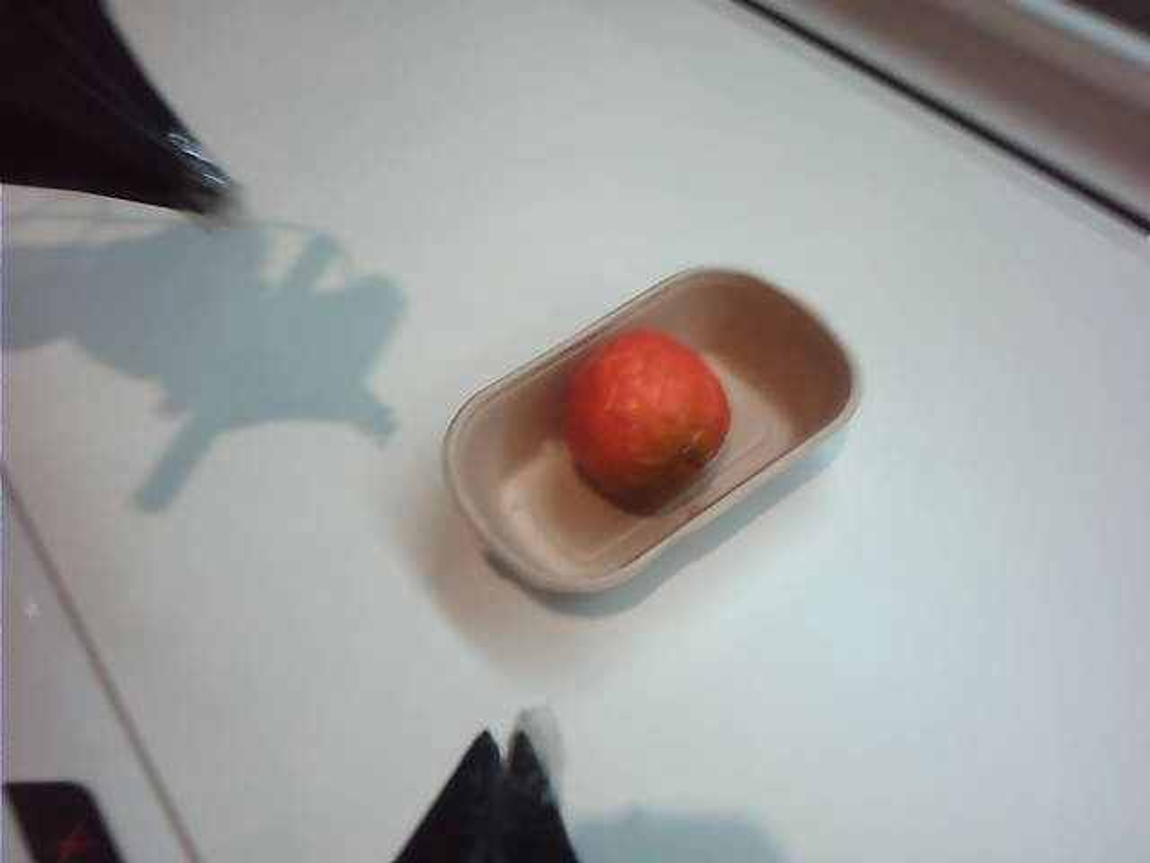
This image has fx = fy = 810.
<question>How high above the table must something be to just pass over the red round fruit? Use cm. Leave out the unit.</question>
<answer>7.3</answer>
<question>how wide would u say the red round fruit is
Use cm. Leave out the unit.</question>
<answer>7.3</answer>
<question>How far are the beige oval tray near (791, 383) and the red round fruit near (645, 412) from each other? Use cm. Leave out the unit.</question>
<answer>10.3</answer>
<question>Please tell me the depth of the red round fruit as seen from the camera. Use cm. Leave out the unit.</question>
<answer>34.2</answer>
